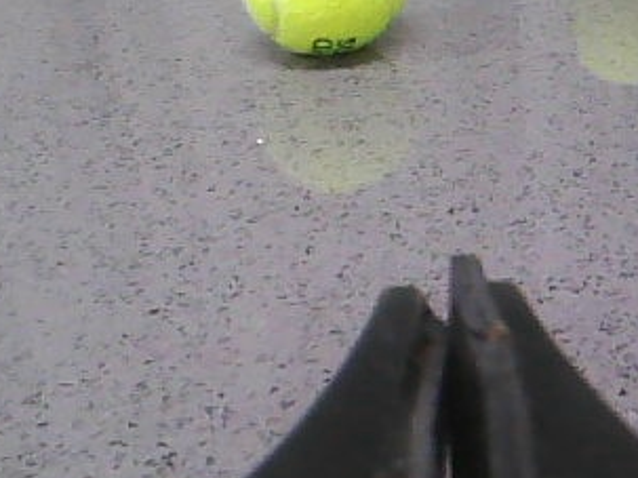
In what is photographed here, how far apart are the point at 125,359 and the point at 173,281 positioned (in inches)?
1.32

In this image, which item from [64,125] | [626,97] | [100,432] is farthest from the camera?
[64,125]

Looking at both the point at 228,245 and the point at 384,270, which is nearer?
the point at 384,270

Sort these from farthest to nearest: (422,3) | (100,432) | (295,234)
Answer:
(422,3) > (295,234) > (100,432)

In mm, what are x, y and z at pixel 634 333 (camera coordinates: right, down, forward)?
(76, 23, 246)

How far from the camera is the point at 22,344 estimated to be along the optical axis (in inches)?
10.94

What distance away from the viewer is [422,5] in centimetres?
47.8

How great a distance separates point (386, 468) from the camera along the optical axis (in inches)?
3.18

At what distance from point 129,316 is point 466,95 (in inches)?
6.32

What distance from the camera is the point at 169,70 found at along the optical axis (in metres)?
0.437

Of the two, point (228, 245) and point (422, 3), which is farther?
point (422, 3)

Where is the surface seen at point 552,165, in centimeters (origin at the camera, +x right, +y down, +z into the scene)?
(7.4, -2.3, 32.3)

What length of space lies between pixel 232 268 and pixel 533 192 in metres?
0.093

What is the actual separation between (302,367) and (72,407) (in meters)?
0.053

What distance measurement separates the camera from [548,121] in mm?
352

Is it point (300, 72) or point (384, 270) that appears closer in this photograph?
point (384, 270)

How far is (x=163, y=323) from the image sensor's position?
0.278m

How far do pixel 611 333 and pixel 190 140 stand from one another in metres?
0.182

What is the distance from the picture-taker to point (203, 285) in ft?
0.951

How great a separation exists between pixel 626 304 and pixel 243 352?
9.6cm

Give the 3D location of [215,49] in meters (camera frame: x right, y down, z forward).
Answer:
(-0.045, -0.083, 0.454)

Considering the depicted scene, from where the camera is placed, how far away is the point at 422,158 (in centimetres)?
33.9

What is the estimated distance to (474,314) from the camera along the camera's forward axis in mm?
111
